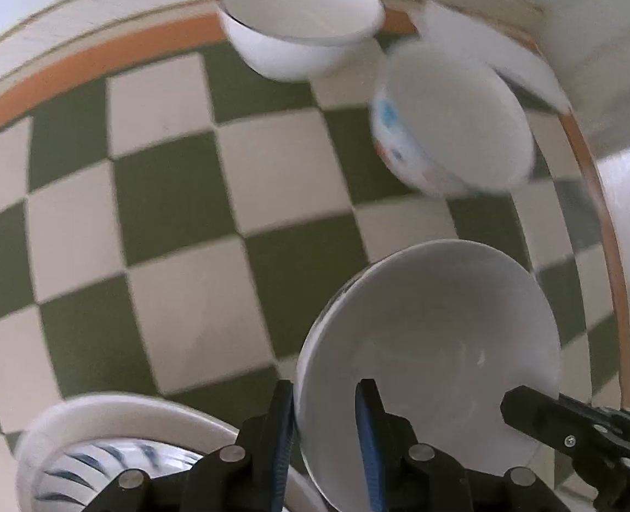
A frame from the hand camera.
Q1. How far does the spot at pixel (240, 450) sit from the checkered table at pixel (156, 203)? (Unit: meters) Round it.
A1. About 0.18 meters

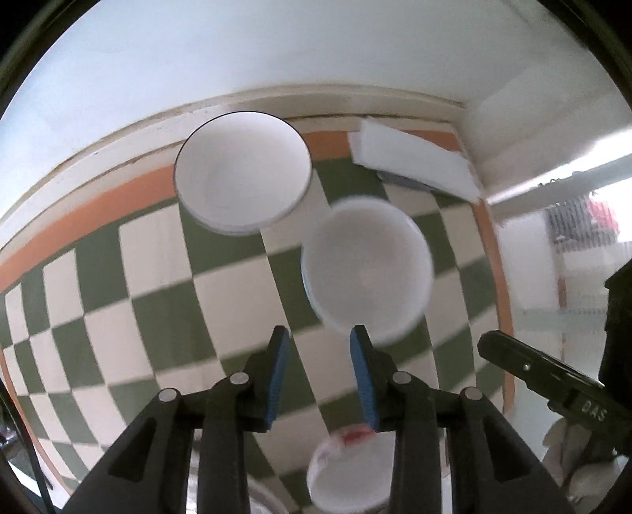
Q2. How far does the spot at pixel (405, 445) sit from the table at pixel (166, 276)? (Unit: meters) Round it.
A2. About 0.23 meters

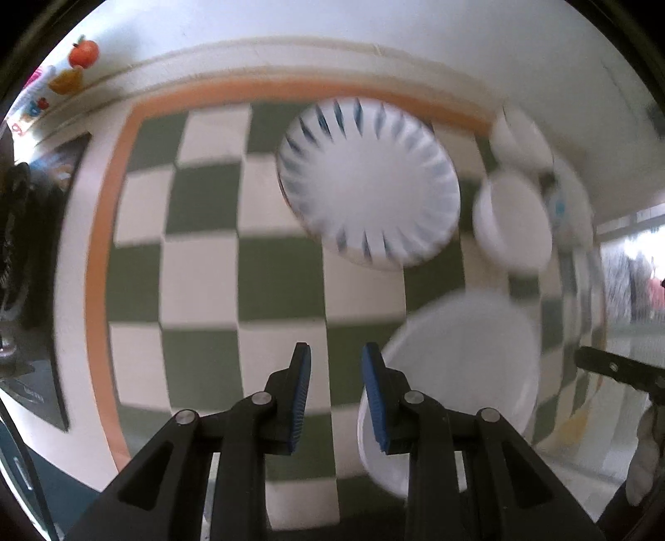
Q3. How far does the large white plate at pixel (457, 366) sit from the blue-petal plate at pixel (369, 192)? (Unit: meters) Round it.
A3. About 0.21 meters

